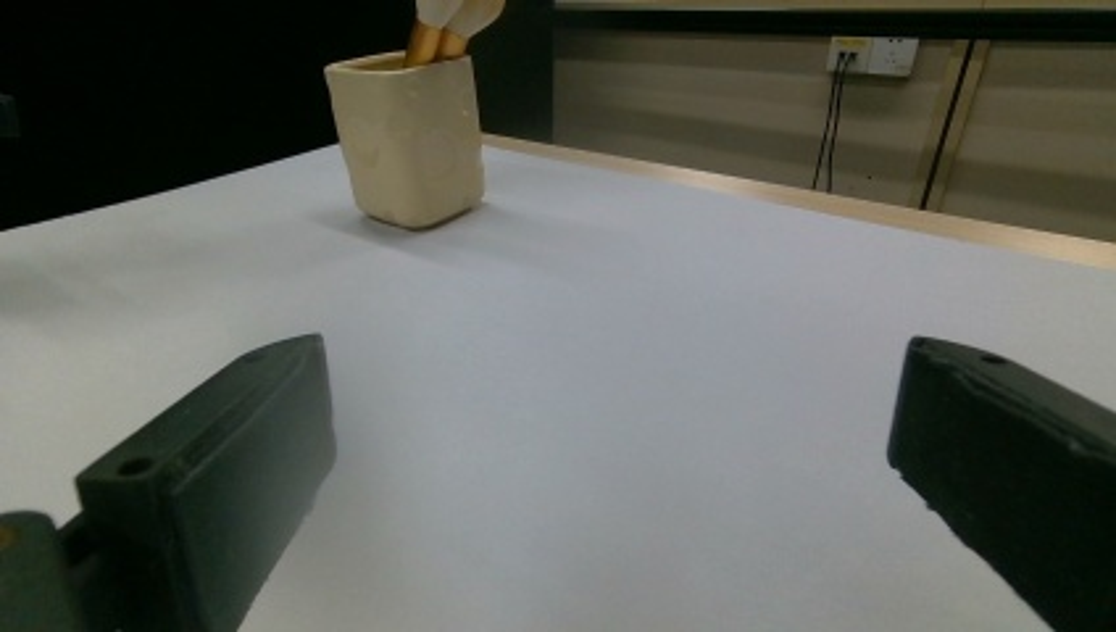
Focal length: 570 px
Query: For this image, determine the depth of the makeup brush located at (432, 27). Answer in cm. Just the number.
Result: 36.6
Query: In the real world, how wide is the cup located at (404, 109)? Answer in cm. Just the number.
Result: 9.6
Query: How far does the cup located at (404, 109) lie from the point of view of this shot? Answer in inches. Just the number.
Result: 14.3
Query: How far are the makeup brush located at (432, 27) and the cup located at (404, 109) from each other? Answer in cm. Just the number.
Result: 5.6
